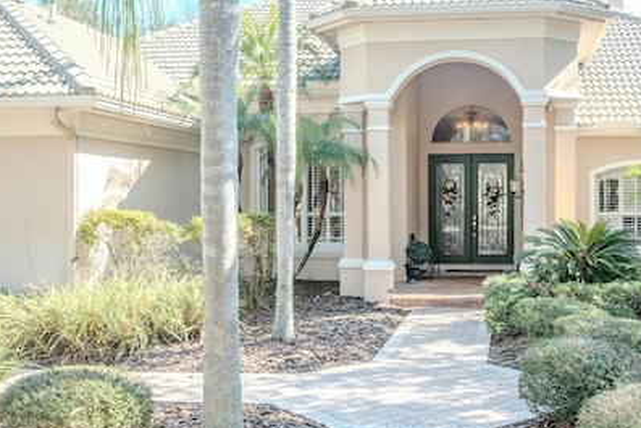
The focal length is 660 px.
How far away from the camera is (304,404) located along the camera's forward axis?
22.1ft

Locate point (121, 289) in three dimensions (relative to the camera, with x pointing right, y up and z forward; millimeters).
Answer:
(-2814, -1089, 9936)

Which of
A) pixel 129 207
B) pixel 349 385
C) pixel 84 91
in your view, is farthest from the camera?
pixel 129 207

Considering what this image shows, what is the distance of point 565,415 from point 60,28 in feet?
48.7

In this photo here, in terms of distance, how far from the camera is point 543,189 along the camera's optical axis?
12.6 meters

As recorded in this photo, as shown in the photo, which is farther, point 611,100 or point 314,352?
point 611,100

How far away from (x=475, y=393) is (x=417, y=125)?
10.8 metres

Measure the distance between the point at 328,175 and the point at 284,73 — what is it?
220 inches

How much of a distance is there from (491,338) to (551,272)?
1.70m

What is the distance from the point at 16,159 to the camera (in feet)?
42.9

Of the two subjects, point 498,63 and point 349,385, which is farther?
point 498,63

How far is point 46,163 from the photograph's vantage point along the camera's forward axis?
12933 millimetres

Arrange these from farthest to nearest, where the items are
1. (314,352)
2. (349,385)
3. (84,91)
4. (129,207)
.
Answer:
(129,207) > (84,91) > (314,352) > (349,385)

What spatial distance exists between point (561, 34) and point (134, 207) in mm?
9444

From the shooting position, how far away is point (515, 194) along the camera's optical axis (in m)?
16.5

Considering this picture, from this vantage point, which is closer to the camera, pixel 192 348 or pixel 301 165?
pixel 192 348

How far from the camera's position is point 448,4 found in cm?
1251

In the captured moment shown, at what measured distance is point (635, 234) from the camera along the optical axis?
1478 centimetres

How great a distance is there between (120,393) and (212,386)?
0.65 metres

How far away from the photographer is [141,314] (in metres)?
9.56

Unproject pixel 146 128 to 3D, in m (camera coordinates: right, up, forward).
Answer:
(-3.67, 1.82, 14.68)

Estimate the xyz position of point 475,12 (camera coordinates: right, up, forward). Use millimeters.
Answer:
(2963, 3861, 12451)

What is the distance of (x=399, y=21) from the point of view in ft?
42.8
